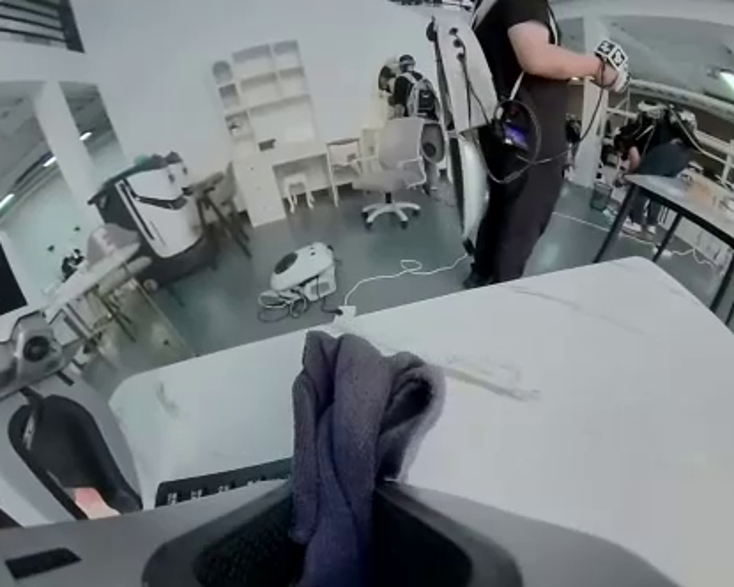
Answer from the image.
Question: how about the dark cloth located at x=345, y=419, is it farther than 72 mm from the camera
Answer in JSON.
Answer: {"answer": true}

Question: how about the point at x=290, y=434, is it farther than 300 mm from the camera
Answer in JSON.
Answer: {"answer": false}

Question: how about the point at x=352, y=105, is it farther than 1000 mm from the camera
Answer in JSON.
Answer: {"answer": true}

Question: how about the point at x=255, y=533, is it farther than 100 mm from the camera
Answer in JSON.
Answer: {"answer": false}

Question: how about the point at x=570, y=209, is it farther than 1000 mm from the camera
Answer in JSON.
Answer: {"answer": true}

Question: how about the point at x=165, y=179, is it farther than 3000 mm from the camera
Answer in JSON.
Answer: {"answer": false}

